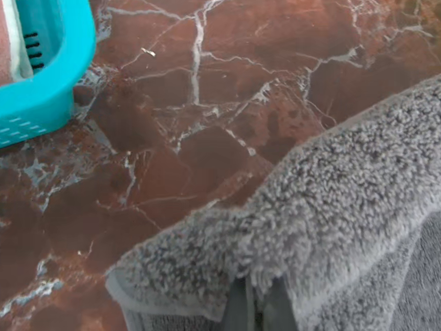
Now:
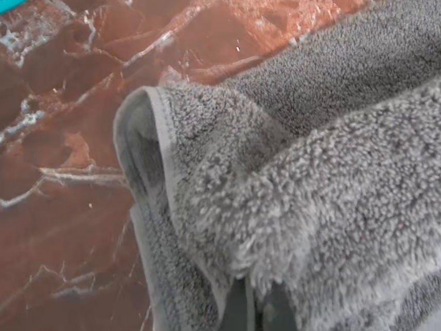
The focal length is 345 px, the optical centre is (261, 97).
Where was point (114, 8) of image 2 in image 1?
[160, 155]
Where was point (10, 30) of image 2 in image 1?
[38, 159]
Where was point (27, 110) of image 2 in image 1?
[43, 275]
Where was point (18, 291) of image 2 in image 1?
out of view
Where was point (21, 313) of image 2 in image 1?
out of view
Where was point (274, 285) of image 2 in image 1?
on the gripper
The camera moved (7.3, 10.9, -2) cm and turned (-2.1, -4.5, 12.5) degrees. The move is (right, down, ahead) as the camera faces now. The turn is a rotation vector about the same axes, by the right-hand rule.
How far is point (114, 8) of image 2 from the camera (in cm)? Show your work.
In image 1: (160, 155)
Lens distortion: small, but non-square pixels can throw off triangulation
Depth by eye ≈ 27.6 cm
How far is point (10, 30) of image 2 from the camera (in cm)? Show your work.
In image 1: (38, 159)
Lens distortion: small, but non-square pixels can throw off triangulation
Depth by eye ≈ 26.8 cm
